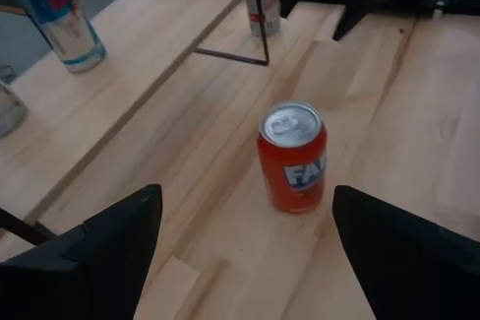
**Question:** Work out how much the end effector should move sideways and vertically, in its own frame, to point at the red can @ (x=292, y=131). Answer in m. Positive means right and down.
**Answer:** (+0.052, +0.028)

